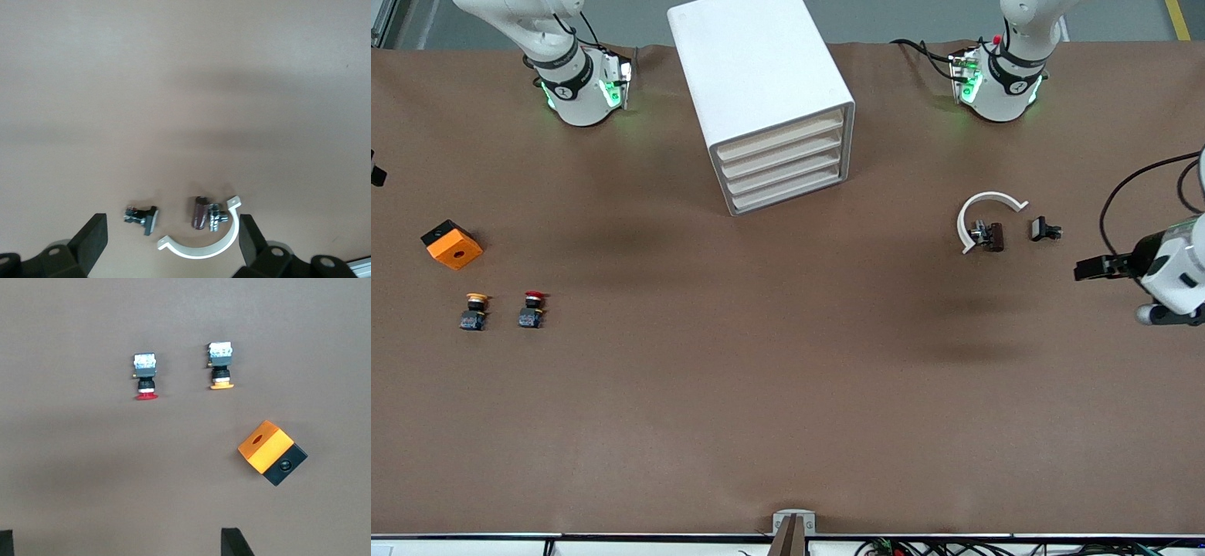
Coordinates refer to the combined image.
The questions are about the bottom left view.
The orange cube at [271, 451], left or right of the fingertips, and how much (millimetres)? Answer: From here, 218 millimetres to the right.
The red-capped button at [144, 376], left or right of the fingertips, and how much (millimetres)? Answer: From here, 22 millimetres to the right.
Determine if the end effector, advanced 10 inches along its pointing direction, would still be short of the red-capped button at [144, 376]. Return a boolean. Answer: true
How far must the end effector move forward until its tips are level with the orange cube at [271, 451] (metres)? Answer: 0.379 metres or so.
